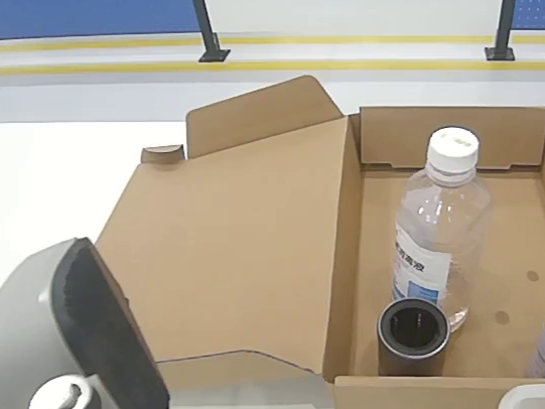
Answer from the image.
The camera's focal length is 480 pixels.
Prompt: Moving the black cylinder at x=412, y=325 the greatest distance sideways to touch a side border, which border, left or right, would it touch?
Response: left

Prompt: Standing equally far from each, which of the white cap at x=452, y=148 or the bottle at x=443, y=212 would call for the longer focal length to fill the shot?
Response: the white cap

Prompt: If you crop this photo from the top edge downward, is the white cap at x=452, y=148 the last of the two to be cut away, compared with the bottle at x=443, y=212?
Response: no

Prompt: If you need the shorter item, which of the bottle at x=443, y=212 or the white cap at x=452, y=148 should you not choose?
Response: the bottle

